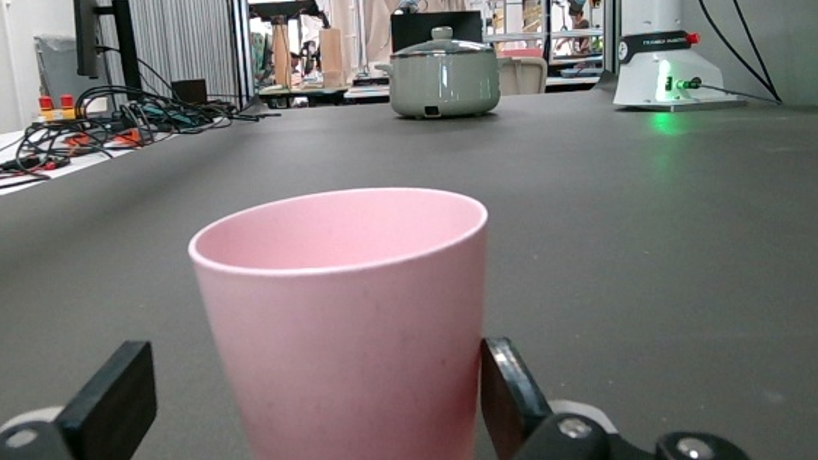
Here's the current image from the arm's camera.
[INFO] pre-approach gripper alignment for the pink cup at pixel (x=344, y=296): 0.3 inches to the right and 1.6 inches up
